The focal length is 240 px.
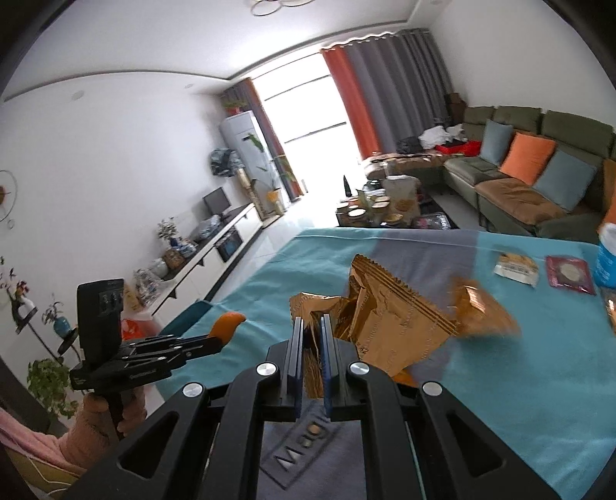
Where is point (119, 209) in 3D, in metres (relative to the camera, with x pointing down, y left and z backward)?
(-0.494, 1.639, -1.511)

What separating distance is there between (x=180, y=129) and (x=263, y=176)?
137.2cm

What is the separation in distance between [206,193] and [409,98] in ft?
9.903

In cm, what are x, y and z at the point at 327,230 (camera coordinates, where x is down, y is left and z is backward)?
(-7.3, -3.5, -47.1)

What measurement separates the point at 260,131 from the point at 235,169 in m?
0.785

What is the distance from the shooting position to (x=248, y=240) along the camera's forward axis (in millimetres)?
2655

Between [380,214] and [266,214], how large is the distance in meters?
2.580

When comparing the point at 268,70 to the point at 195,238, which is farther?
the point at 268,70

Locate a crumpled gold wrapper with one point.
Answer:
(389, 323)

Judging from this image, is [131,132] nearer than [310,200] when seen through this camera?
Yes

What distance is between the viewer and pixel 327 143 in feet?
10.871

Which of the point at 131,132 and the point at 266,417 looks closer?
the point at 266,417

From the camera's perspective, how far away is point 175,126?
7.089 ft

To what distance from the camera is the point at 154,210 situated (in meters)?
1.877

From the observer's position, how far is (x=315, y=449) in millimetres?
154

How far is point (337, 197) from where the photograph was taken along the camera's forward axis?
3028 mm

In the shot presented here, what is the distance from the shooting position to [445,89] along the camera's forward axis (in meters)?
2.186

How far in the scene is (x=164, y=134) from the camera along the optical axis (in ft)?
6.589
